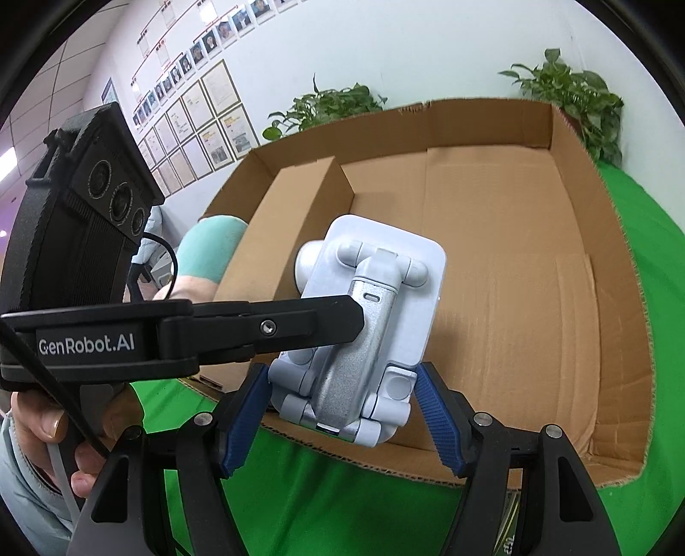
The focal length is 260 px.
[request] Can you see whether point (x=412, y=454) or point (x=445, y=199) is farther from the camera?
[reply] Point (x=445, y=199).
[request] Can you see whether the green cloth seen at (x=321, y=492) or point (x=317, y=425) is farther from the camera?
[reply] The green cloth seen at (x=321, y=492).
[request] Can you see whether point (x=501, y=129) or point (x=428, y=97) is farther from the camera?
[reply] Point (x=428, y=97).
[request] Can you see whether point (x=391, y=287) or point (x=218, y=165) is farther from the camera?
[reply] Point (x=218, y=165).
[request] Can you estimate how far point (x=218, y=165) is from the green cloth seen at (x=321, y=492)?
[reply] 178.3 centimetres.
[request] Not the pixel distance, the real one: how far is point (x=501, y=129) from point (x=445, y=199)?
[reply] 12.6 centimetres.
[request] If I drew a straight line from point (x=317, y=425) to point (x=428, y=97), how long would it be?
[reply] 111.4 centimetres.
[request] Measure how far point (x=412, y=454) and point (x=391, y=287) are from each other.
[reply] 10.9 centimetres.
